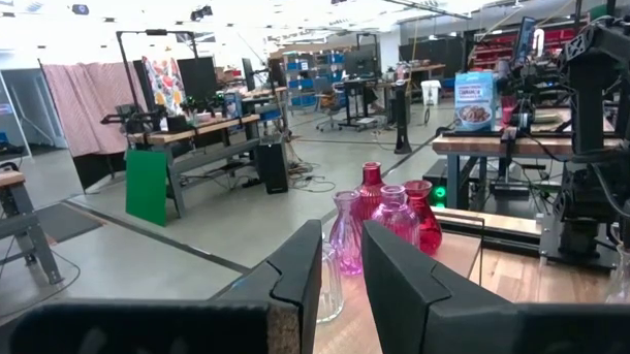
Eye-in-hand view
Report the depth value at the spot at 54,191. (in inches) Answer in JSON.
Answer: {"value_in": 182.0}
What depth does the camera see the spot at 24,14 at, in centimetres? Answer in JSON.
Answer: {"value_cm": 488.2}
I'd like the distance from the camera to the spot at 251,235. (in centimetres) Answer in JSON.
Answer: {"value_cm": 291.4}
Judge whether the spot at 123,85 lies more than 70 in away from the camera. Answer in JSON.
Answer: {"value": true}
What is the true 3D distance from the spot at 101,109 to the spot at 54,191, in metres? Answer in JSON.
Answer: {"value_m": 1.371}
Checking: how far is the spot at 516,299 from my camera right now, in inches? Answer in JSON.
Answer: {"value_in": 22.7}
